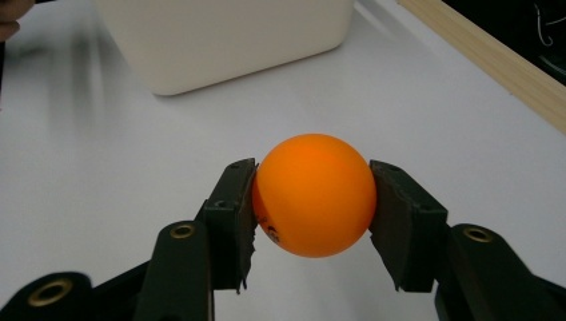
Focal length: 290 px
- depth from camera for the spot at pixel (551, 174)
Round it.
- 0.25 m
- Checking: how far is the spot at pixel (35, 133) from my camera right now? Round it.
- 0.28 m
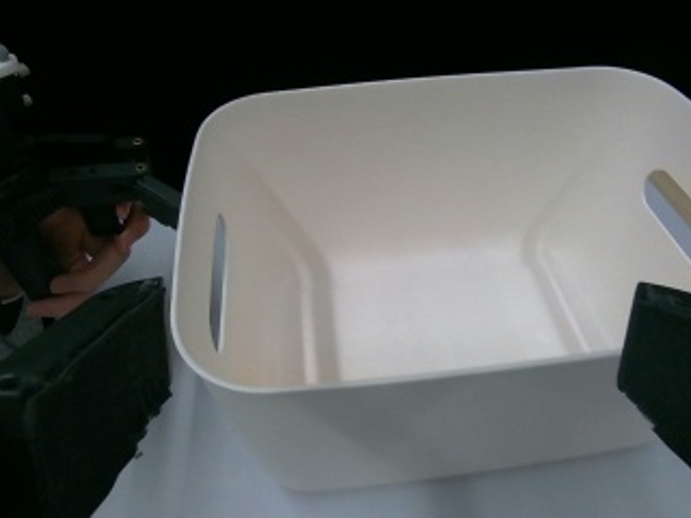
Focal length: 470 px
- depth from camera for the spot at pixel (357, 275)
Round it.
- 0.36 m
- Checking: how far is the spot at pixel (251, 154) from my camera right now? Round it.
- 0.27 m
